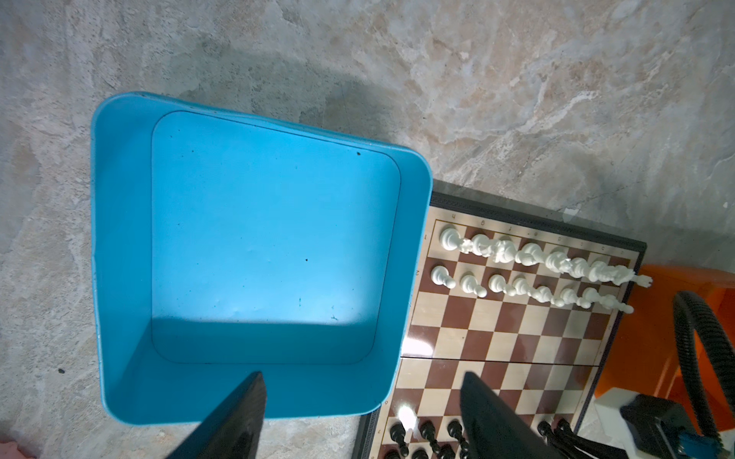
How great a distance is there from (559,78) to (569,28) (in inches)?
1.50

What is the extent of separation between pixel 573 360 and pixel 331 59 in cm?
38.6

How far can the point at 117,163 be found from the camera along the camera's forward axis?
0.143 metres

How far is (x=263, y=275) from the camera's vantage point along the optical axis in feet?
0.696

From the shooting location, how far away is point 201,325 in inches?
8.23

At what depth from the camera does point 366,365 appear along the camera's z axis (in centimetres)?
23.9

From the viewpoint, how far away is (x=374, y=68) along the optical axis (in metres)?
0.201

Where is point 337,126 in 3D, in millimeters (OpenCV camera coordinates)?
(-20, -81, 204)

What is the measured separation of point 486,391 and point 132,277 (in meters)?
0.210

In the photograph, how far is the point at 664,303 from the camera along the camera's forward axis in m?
0.284

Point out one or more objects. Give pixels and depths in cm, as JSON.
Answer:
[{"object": "blue tray", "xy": [119, 238], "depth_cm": 15.1}]

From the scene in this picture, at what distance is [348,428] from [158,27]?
348 mm

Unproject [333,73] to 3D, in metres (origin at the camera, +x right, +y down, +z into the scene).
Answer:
(-0.022, -0.115, 0.195)

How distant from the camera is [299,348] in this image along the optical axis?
232mm

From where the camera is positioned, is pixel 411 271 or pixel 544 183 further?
pixel 544 183

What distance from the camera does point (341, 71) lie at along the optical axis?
0.644ft

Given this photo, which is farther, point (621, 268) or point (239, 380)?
point (621, 268)

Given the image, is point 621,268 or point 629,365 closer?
point 621,268
